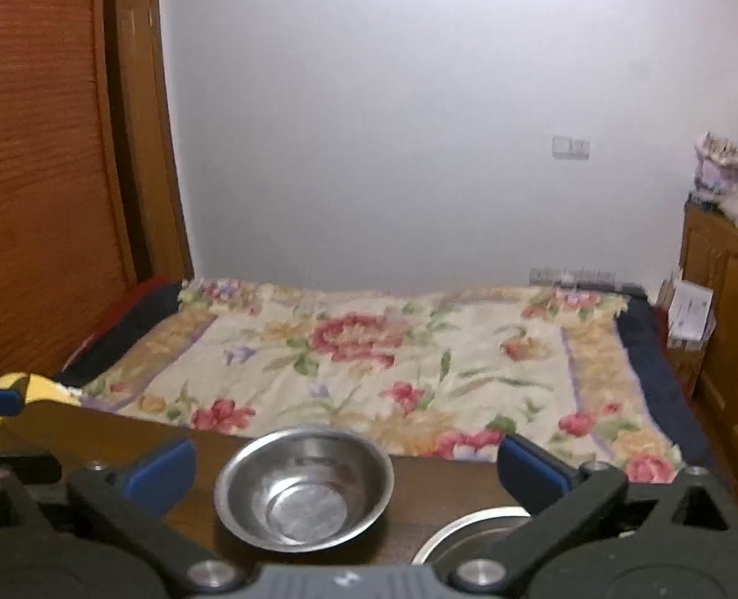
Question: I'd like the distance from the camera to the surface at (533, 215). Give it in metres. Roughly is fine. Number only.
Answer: 1.94

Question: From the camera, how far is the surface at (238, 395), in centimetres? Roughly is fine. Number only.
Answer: 95

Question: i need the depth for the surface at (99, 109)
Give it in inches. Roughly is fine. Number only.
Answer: 43

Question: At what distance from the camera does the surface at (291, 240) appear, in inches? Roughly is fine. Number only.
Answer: 88

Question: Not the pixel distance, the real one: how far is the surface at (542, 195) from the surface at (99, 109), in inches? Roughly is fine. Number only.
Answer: 69

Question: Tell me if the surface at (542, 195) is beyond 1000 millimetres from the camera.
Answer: Yes.

